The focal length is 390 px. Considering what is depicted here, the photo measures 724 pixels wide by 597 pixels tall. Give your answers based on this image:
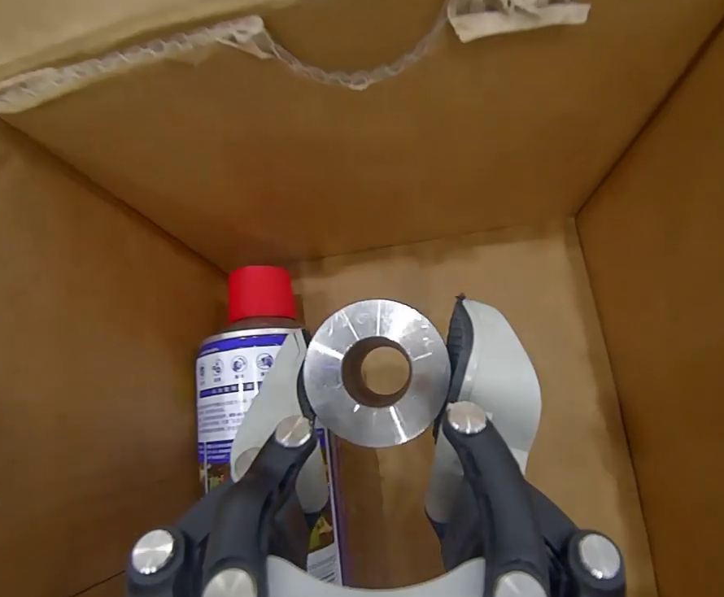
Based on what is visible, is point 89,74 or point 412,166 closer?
point 89,74

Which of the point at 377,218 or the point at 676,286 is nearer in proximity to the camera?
the point at 676,286

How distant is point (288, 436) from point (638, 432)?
187 mm

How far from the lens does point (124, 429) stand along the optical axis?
141 mm

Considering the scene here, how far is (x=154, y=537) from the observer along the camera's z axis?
0.231 feet

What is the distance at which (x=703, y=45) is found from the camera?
4.44 inches

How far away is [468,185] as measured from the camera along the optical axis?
17.9 cm

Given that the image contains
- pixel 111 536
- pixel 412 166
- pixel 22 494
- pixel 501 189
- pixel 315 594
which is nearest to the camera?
pixel 315 594

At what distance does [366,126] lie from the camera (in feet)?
0.453

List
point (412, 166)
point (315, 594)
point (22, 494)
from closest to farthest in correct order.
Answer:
point (315, 594) < point (22, 494) < point (412, 166)

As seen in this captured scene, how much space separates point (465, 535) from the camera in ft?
0.252

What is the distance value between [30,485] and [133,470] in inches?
1.57

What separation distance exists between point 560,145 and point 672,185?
4.6 centimetres

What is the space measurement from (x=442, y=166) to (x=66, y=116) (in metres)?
0.127

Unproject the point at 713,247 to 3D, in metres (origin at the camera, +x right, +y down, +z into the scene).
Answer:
(0.120, -0.018, 0.121)

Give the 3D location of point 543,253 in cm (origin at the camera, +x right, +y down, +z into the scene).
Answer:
(10.5, -2.7, 22.4)

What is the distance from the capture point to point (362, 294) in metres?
0.236

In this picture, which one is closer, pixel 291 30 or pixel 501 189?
pixel 291 30

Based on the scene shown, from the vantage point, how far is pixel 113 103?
11.7 cm

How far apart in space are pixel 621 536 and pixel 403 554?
0.117 metres

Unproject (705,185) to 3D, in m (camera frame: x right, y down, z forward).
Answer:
(0.117, -0.040, 0.122)

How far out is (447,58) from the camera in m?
0.114

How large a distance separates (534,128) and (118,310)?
0.172 meters
